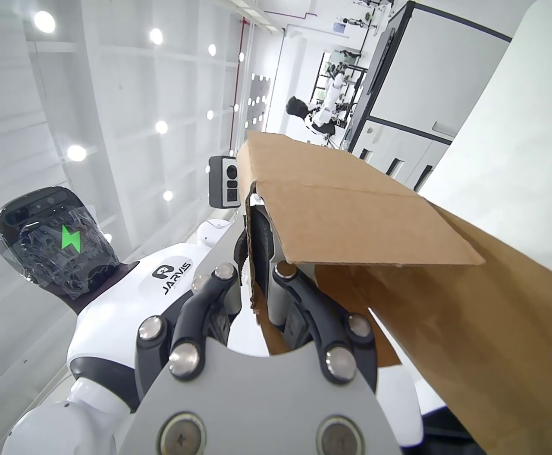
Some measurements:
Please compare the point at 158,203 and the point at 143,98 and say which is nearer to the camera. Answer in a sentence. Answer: That's the point at 143,98.
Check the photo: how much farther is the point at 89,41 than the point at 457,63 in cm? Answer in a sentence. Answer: My estimate is 166 centimetres.
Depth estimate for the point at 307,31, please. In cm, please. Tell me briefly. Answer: Roughly 568 centimetres from the viewpoint.
